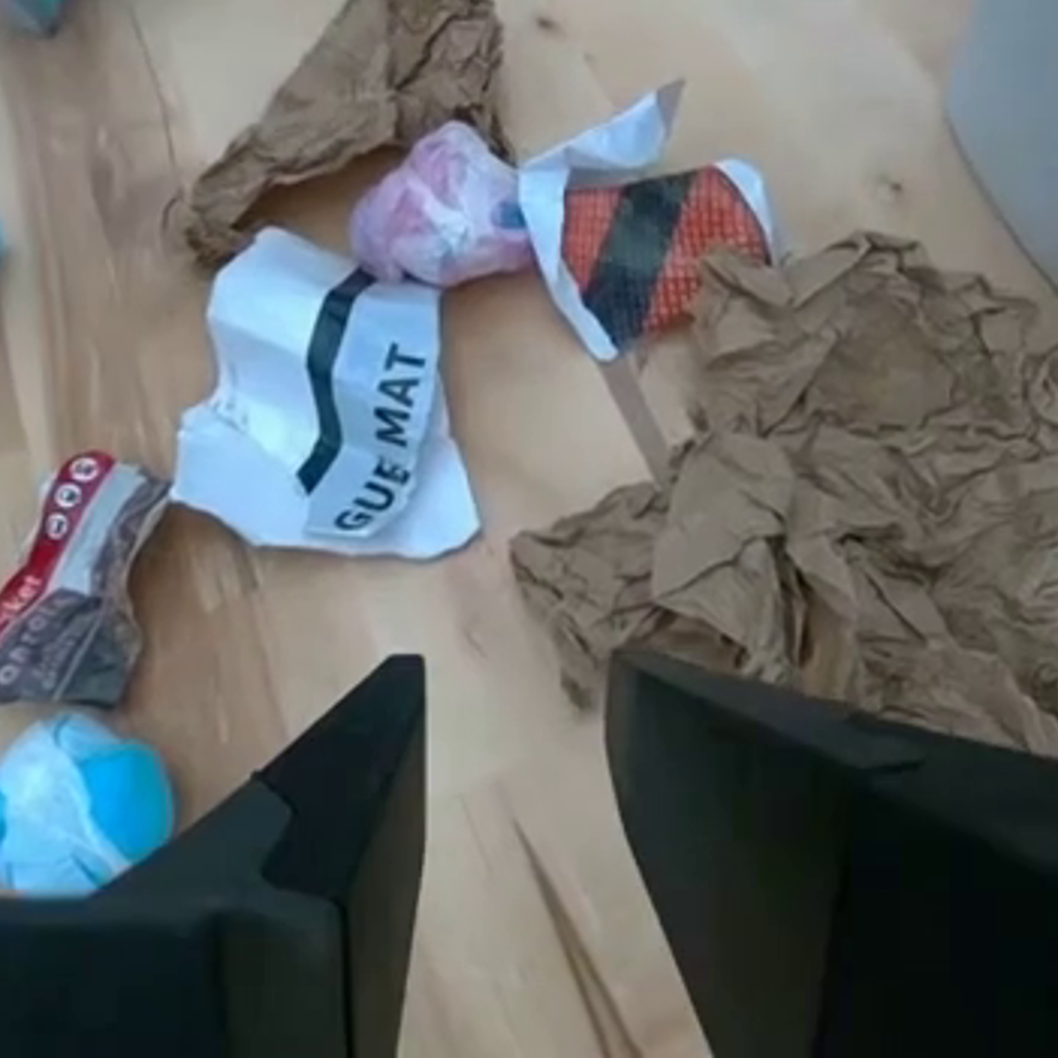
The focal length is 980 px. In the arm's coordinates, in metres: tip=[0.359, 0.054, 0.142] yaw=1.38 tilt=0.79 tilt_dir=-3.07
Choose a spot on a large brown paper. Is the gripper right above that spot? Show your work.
Large brown paper: at (872, 541)
Going straight down, the gripper lands at: (614, 824)
Error right in the picture ~ 0.070 m
Error up in the picture ~ 0.066 m
Picture right, in the arm's axes = (cos(yaw), sin(yaw)) = (cos(1.38), sin(1.38)) = (0.190, 0.982)
Picture up, in the arm's axes = (-sin(yaw), cos(yaw)) = (-0.982, 0.190)
Move = error right * picture right + error up * picture up = 0.070 * (0.190, 0.982) + 0.066 * (-0.982, 0.190) = (-0.052, 0.081) m
New position = tip + move = (0.359, 0.054) + (-0.052, 0.081) = (0.307, 0.135) m
Length of the move = sqrt((-0.052)**2 + 0.081**2) = 0.096 m
Lined up (within 0.02 m)? 0.096 >= 0.02, so no
